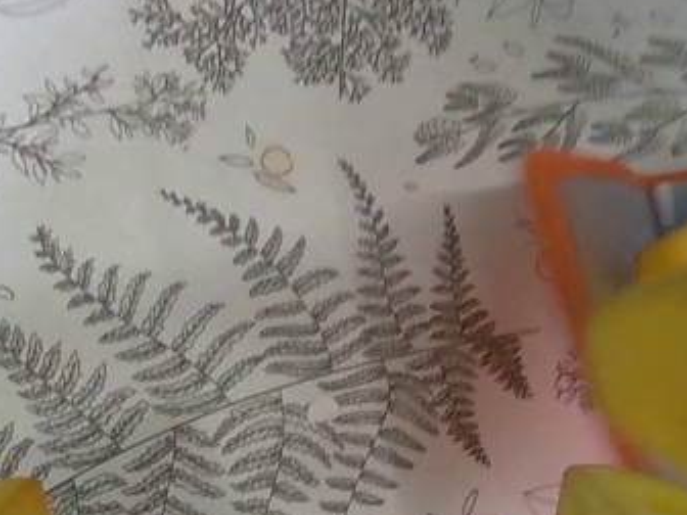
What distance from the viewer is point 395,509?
182mm

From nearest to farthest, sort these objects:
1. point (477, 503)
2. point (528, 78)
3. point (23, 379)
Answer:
point (23, 379) < point (477, 503) < point (528, 78)

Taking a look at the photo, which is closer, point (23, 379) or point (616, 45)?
point (23, 379)

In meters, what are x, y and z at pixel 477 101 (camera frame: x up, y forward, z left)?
(0.040, 0.205, -0.034)

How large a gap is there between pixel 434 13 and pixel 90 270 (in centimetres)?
10.9

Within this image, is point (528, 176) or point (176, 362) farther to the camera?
point (528, 176)

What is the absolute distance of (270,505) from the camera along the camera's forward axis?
17.5cm

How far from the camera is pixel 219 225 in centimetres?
18.2

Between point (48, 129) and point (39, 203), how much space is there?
0.017 m

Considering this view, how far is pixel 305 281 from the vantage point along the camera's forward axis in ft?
0.608

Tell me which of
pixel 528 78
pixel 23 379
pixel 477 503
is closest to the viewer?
pixel 23 379

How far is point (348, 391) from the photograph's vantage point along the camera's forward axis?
0.603 feet

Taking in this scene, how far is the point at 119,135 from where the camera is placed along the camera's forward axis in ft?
0.587

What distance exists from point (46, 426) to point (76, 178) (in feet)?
0.178

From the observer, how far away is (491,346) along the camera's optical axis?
195 mm

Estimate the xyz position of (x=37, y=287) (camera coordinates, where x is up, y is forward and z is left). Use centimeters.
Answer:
(-0.6, 16.9, 6.6)

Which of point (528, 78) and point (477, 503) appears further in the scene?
point (528, 78)

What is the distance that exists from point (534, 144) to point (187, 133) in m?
0.089

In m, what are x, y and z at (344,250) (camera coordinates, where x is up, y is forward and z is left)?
(0.002, 0.189, 0.000)

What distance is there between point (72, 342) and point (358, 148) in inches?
3.18

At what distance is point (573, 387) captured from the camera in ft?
0.654

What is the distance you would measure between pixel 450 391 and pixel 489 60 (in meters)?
0.086

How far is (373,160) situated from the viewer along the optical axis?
7.67 inches
